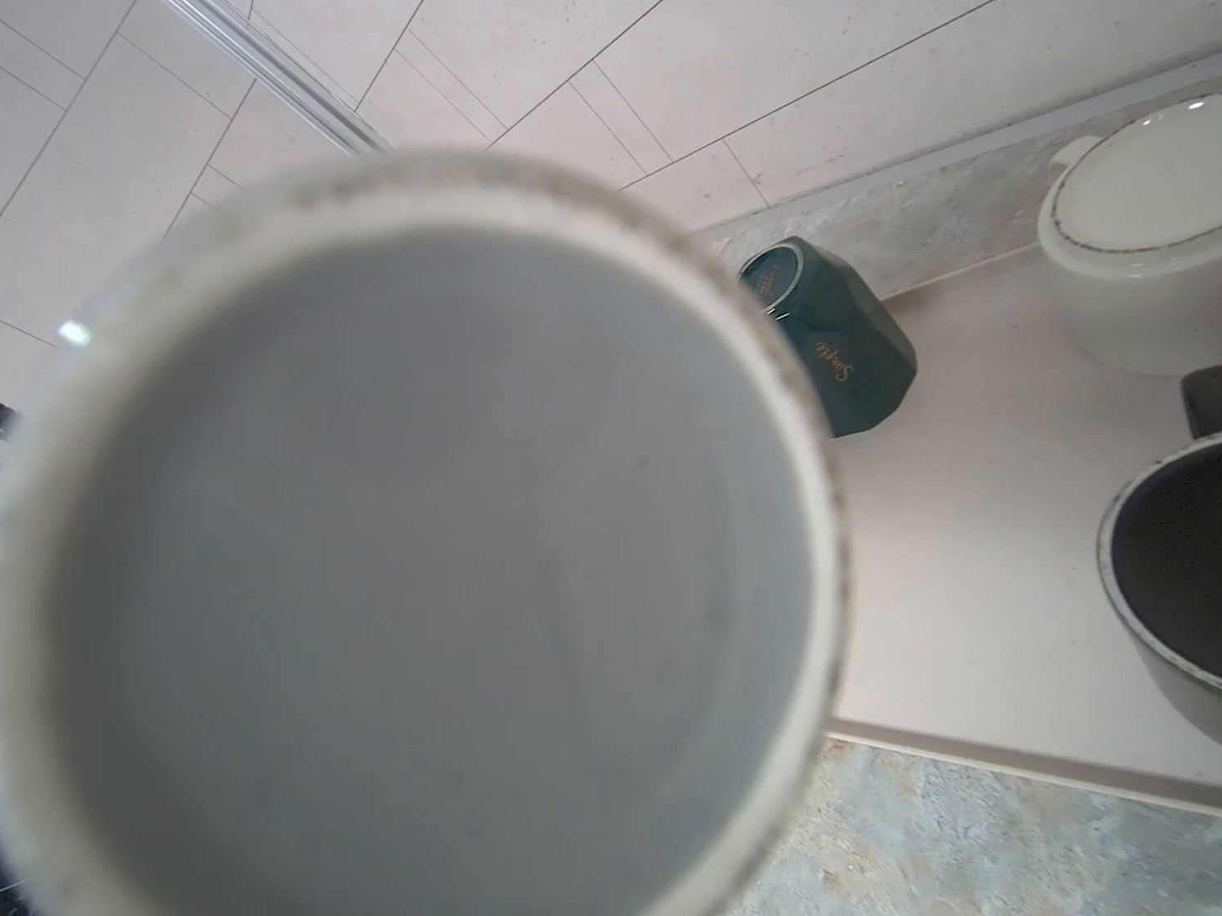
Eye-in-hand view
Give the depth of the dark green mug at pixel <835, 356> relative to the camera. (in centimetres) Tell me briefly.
Looking through the camera, the dark green mug at pixel <835, 356> is about 33.6 centimetres away.
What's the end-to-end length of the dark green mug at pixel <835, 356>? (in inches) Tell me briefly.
The longest side of the dark green mug at pixel <835, 356> is approximately 5.2 inches.
